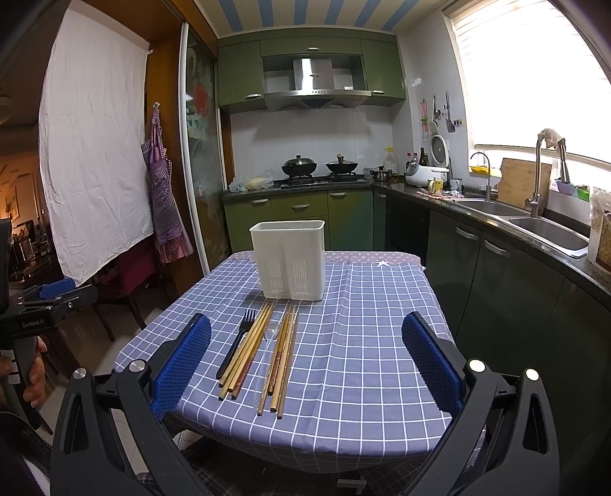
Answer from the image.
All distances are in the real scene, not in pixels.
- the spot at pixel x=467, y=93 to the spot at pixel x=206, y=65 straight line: 6.7 feet
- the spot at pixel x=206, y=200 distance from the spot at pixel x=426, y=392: 5.5 feet
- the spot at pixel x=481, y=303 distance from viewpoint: 2.3 feet
